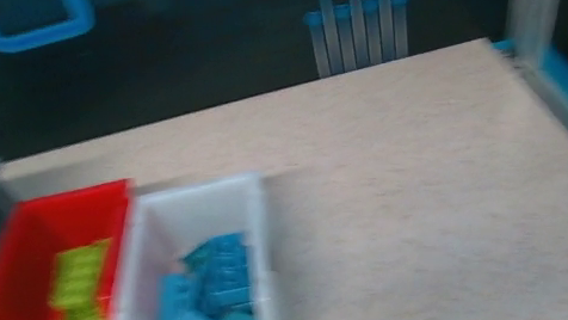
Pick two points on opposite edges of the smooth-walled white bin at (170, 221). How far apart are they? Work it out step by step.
Actual size ≈ 12.3 cm
Edge pixels: (118, 299), (273, 278)
Size in the image = √((273 - 118)² + (299 - 278)²) = 156 px
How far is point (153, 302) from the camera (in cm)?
39.8
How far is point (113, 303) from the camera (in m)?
0.371
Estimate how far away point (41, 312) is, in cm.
44.7
